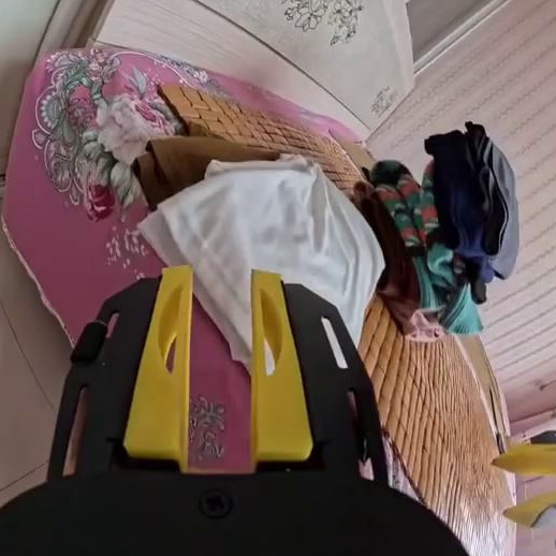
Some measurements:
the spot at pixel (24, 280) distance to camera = 601 millimeters
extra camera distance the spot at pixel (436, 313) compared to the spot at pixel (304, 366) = 494 millimeters
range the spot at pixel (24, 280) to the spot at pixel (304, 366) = 836 millimeters
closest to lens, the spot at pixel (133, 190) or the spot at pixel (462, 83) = The spot at pixel (133, 190)
